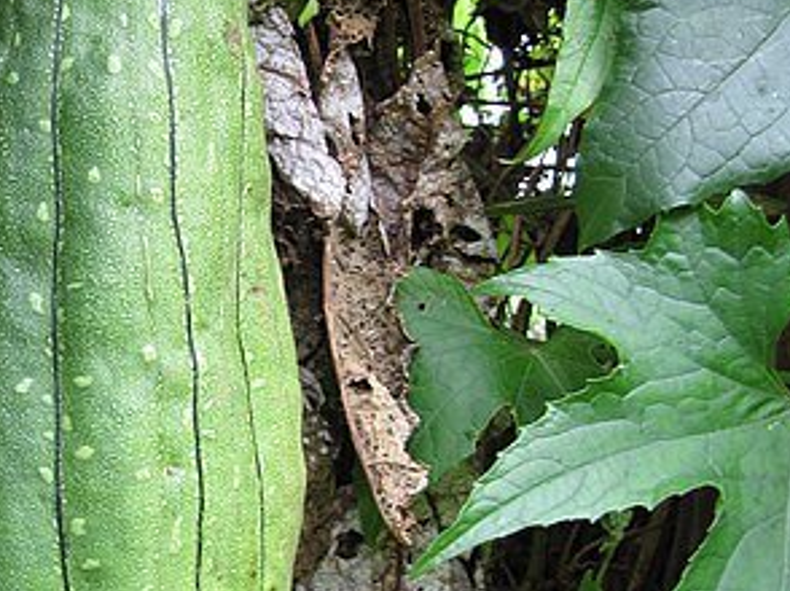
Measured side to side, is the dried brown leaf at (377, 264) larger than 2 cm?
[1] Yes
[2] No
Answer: 1
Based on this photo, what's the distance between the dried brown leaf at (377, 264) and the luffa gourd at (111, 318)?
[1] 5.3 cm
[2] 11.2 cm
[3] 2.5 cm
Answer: 2
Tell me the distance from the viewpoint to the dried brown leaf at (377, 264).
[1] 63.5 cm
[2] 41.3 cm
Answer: 1
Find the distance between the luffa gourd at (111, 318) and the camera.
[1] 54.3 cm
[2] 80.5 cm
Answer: 1
